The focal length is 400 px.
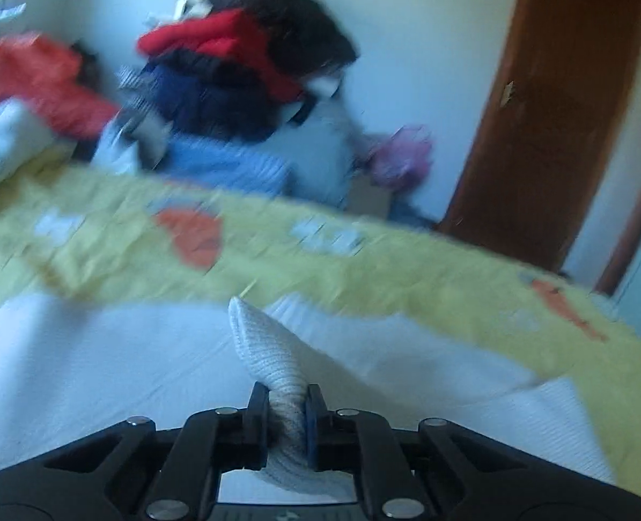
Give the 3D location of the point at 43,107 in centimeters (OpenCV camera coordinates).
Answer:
(-50.6, -30.4, 58.5)

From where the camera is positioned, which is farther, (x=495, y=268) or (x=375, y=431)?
(x=495, y=268)

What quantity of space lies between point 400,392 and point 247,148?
56.73 inches

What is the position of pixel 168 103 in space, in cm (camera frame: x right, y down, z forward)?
(-53.7, -58.0, 131.2)

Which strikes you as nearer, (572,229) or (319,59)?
(319,59)

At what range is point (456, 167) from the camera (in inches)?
86.16

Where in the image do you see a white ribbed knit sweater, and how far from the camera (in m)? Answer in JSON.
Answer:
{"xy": [40, 362], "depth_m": 0.212}

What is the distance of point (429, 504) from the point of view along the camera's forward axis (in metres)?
0.06

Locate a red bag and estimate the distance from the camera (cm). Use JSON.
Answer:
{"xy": [19, 78], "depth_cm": 56.8}

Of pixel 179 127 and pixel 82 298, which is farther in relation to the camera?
pixel 179 127

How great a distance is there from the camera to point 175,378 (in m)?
0.25

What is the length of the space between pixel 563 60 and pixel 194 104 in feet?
6.55

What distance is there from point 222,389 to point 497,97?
7.341 feet

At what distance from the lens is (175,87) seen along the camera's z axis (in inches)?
51.79

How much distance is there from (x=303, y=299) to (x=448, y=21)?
6.897 feet

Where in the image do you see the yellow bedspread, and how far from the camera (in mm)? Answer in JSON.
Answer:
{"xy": [426, 282], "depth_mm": 481}

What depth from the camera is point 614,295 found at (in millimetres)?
1171

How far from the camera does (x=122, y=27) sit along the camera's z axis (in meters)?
1.92

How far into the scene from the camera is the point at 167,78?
1.33 m

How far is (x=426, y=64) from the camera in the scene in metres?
1.96

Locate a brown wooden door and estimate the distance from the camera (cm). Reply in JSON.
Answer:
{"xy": [560, 116], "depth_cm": 194.7}
